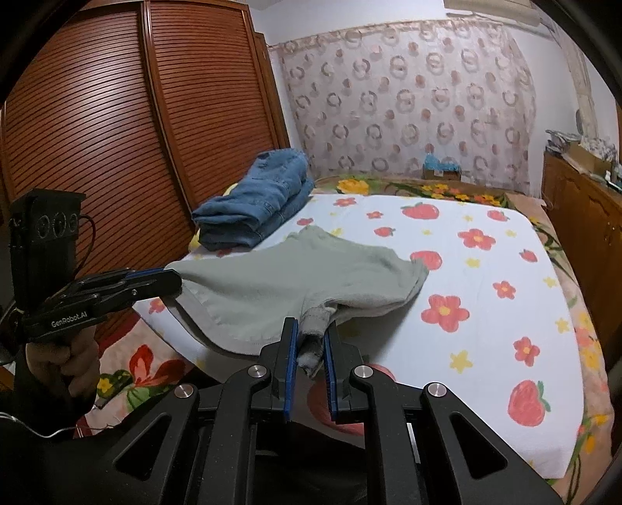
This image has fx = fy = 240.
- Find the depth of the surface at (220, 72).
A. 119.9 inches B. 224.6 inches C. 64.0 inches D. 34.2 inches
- D
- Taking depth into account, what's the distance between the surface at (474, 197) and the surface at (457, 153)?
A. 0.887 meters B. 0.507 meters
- A
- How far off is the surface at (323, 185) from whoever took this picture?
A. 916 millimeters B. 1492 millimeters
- B
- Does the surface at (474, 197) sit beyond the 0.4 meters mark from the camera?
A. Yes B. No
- A
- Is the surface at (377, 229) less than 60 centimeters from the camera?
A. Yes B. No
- A
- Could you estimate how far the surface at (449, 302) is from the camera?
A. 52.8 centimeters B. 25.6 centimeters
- B
